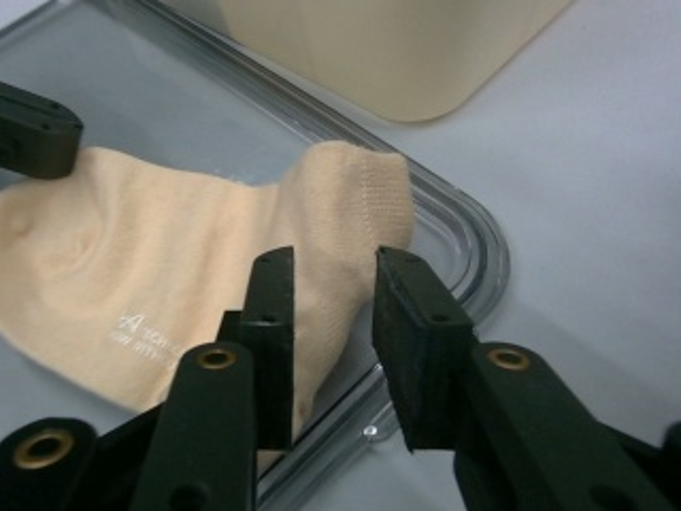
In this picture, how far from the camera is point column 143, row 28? The camera is separated from point column 143, row 28 by 240 mm.
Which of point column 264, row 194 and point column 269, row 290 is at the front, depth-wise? When point column 264, row 194 and point column 269, row 290 are compared by distance to the camera, the closer is point column 269, row 290.
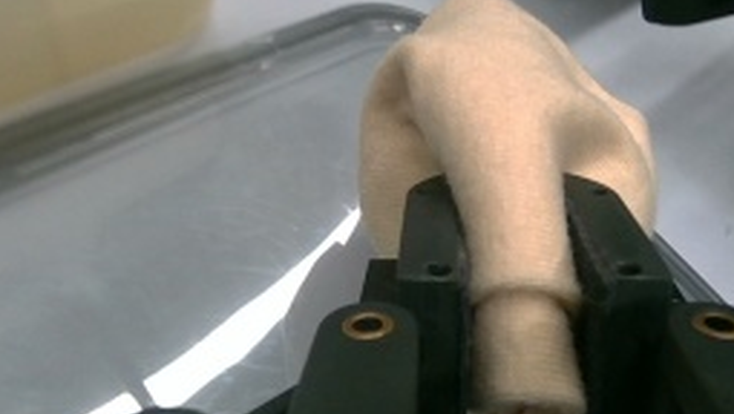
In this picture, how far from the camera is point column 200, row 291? The camera is separated from point column 200, row 291 by 153 mm.
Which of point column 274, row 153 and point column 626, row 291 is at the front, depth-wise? When point column 274, row 153 and point column 626, row 291 are compared by distance to the camera, the closer is point column 626, row 291.
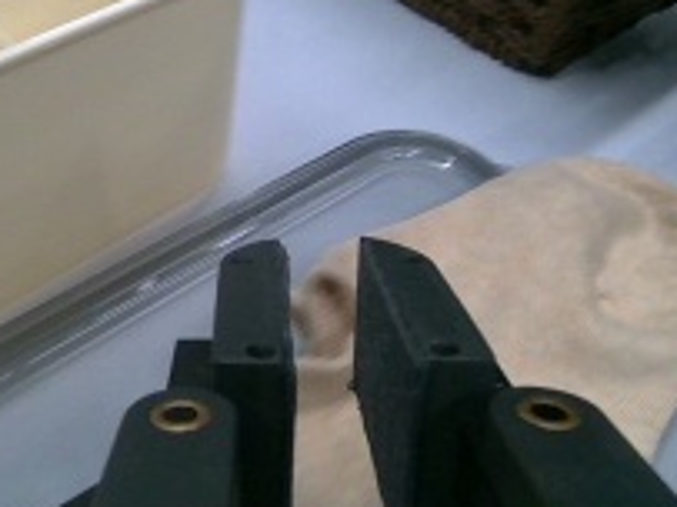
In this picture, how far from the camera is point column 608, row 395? The camera is separated from point column 608, row 395 by 180 mm.
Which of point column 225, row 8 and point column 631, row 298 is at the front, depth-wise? When point column 225, row 8 and point column 631, row 298 are compared by distance to the camera, the closer is point column 225, row 8.
